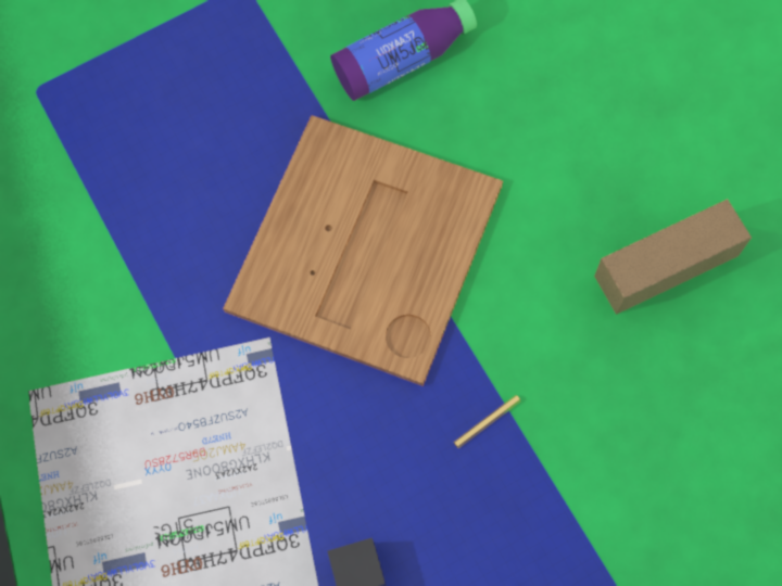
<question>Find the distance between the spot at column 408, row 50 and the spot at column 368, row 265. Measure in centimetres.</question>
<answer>19.7 cm</answer>
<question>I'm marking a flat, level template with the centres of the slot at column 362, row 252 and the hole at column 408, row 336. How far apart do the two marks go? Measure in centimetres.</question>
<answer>8.5 cm</answer>
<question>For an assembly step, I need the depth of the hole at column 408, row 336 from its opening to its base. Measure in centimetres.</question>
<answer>0.6 cm</answer>
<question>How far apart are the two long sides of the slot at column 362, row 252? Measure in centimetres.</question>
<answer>3.3 cm</answer>
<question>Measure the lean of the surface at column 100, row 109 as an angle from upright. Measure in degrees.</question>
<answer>90°</answer>
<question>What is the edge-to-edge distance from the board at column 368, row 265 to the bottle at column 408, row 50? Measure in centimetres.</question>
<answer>2.6 cm</answer>
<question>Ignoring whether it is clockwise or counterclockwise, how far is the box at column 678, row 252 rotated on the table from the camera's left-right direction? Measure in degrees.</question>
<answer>25°</answer>
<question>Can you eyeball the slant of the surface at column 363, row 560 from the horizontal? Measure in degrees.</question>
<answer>0°</answer>
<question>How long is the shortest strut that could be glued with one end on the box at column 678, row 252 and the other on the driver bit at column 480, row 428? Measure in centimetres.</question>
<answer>11.3 cm</answer>
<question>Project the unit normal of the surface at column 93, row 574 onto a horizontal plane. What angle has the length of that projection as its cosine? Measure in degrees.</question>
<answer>90°</answer>
